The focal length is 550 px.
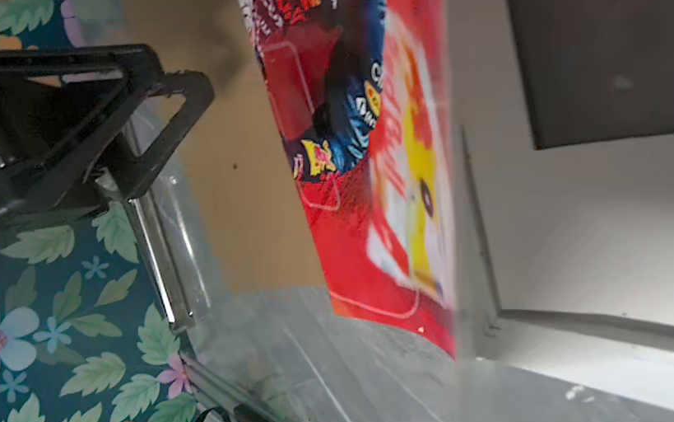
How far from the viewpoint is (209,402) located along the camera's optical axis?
0.771 metres

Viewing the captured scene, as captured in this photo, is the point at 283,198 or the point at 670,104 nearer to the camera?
the point at 670,104

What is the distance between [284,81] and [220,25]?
134 mm

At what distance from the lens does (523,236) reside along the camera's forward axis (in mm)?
169

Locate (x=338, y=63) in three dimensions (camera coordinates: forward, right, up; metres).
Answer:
(0.219, 0.003, 0.053)

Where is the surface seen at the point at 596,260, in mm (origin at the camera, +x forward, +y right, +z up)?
(149, 76, -13)

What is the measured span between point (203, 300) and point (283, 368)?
17.6 cm

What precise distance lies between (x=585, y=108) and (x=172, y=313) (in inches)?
23.53

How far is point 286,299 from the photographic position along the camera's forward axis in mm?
419

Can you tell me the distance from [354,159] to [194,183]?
31.1 cm

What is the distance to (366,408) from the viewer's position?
363 millimetres

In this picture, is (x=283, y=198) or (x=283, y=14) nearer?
(x=283, y=14)

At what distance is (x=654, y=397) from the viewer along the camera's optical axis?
136mm

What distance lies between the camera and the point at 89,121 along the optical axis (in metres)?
0.271

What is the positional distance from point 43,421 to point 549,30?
2.560 feet

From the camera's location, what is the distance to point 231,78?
0.380 m

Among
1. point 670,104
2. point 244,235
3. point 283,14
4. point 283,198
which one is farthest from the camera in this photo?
point 244,235

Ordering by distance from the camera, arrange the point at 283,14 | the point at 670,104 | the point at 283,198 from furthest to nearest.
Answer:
the point at 283,198
the point at 283,14
the point at 670,104

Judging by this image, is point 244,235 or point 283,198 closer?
point 283,198

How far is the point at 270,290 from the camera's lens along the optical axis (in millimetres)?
443

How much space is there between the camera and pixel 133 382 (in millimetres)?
804

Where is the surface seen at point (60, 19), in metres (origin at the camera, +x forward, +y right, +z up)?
(0.766, -0.317, 0.213)

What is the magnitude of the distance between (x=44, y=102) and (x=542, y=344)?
9.49 inches
